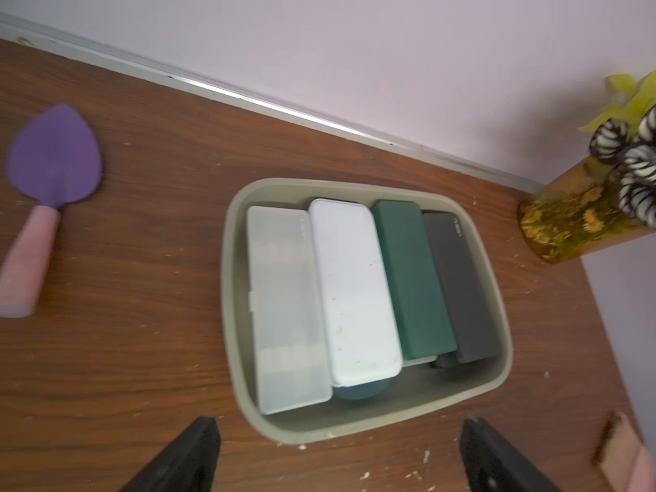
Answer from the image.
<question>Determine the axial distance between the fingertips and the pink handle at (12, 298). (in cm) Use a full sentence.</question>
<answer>The pink handle at (12, 298) lies ahead of the gripper tips, along the gripper axis, by 12.5 cm.</answer>
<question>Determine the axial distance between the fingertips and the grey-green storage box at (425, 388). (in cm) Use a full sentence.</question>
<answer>The grey-green storage box at (425, 388) lies ahead of the gripper tips, along the gripper axis, by 18.2 cm.</answer>
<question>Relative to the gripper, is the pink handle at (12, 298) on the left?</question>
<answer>yes</answer>
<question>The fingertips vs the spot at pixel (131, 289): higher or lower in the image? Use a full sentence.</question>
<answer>In the image, the fingertips appear lower than the spot at pixel (131, 289).</answer>
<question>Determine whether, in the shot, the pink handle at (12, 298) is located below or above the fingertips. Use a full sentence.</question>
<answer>In the shot, the pink handle at (12, 298) is above the fingertips.</answer>
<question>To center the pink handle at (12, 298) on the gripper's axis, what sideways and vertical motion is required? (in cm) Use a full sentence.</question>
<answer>To center the pink handle at (12, 298) on the tool axis, the gripper moves 26.6 cm left and 3.8 cm down.</answer>
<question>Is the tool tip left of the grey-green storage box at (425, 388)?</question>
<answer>yes</answer>
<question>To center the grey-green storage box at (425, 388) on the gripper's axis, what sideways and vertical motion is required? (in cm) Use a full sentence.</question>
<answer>The sideways and vertical offset from the gripper's axis to the grey-green storage box at (425, 388) is 10.9 cm right and 20.6 cm down.</answer>
